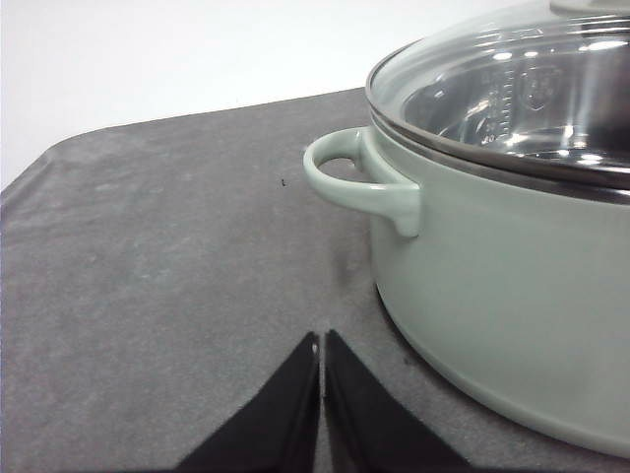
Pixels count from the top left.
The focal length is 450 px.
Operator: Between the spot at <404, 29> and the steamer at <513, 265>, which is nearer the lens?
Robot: It looks like the steamer at <513, 265> is nearer.
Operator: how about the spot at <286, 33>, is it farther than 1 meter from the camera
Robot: no
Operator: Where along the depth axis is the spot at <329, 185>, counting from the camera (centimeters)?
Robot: 19.0 centimeters, roughly.
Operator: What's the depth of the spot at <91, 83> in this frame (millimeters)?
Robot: Looks like 685 millimeters.
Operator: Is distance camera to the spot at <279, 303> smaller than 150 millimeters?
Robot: no
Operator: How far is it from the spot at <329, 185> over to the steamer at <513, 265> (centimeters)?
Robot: Close to 7.9 centimeters.
